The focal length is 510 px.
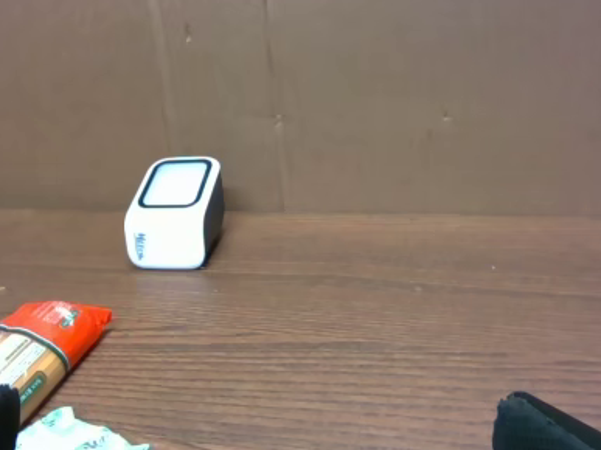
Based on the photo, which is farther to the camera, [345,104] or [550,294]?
[345,104]

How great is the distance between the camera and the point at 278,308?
18.35 inches

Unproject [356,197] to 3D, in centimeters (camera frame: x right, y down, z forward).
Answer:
(6.9, -3.4, 64.6)

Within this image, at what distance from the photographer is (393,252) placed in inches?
21.81

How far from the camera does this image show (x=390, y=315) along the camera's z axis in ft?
1.461

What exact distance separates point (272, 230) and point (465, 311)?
25.9cm

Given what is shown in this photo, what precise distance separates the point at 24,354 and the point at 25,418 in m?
0.046

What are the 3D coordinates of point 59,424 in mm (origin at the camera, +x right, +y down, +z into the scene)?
(-152, 127, 304)

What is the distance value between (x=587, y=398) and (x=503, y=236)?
24.4 centimetres

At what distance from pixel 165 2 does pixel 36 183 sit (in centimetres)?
35.2

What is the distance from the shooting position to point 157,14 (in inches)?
23.51

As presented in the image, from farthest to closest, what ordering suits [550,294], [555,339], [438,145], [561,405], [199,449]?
[438,145] → [550,294] → [555,339] → [561,405] → [199,449]

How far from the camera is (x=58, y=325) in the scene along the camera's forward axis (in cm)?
39.3

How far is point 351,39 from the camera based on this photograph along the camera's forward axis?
56.7cm

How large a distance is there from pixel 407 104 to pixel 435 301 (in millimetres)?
240

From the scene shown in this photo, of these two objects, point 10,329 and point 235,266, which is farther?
point 235,266

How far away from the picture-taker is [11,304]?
19.33 inches

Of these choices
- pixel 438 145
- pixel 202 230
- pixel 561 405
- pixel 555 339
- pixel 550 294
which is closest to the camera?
pixel 561 405

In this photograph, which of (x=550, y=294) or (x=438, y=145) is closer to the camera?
(x=550, y=294)

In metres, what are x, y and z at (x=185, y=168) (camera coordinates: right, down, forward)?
(-0.135, -0.066, 0.581)

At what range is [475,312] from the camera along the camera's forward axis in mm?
445

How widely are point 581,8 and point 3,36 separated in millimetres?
690

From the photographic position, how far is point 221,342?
42.3 centimetres
